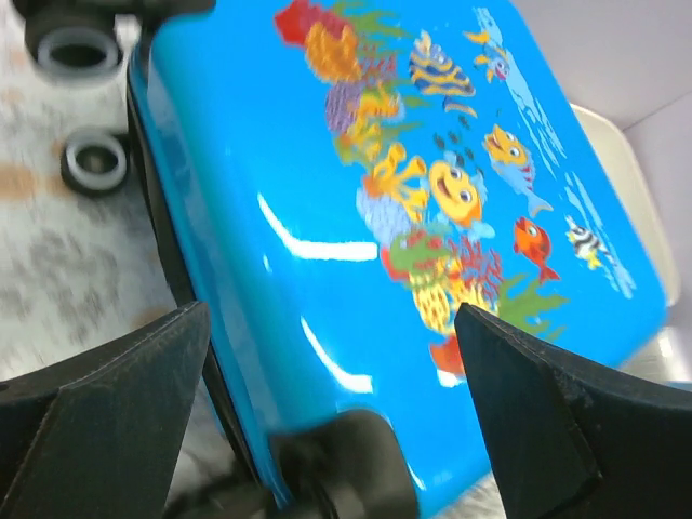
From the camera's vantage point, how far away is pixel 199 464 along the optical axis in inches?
14.56

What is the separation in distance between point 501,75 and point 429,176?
15.5 centimetres

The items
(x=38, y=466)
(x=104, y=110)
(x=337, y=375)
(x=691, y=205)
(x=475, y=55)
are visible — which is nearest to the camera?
(x=38, y=466)

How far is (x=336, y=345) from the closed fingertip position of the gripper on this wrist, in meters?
0.077

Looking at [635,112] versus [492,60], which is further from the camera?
[635,112]

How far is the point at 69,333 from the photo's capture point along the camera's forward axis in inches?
14.08

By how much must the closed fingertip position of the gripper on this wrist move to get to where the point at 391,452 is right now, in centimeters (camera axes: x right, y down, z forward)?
(2.8, 7.3, 5.4)

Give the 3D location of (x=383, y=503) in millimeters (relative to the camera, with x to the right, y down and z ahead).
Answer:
(21, 112, 197)

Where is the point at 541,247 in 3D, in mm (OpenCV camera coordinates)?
(149, -12, 309)

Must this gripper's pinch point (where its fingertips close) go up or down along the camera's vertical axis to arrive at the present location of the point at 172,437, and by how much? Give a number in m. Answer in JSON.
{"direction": "down", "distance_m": 0.030}

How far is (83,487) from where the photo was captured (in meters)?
0.077

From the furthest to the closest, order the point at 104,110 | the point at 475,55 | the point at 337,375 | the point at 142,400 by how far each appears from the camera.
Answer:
1. the point at 104,110
2. the point at 475,55
3. the point at 337,375
4. the point at 142,400

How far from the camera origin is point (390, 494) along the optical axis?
0.198 m

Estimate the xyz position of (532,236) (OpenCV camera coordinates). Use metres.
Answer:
(0.143, -0.020, 0.310)

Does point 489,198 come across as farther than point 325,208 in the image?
Yes

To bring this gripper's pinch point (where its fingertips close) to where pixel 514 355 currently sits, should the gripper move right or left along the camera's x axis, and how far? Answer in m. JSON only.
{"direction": "right", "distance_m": 0.044}

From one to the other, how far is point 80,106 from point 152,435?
1.429 ft

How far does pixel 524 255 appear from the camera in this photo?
0.979 ft

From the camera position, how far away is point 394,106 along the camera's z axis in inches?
11.63

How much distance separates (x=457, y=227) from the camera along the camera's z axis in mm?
281

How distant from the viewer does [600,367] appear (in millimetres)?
88

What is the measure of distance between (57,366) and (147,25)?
25.8cm

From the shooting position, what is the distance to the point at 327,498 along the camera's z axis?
0.195 metres

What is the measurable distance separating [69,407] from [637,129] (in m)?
0.958

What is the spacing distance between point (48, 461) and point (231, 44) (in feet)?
0.834

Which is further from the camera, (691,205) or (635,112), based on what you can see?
(635,112)

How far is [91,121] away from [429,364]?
407mm
